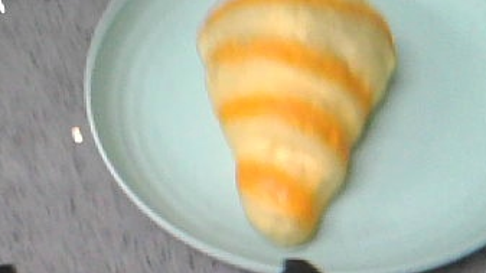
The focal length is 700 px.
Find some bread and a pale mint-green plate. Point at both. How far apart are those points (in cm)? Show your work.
Bread: pixel (299, 54), depth ≈ 28.5 cm
Pale mint-green plate: pixel (465, 145), depth ≈ 30.0 cm
Difference across the image ≈ 8.2 cm
Depth difference = 30.0 − 28.5 = 1.5 cm
Distance = √(difference across the image² + depth difference²) = √(8.2² + 1.5²) = 8.3 cm
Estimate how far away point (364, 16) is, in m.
0.300
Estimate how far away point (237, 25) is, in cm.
30.2
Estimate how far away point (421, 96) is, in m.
0.317
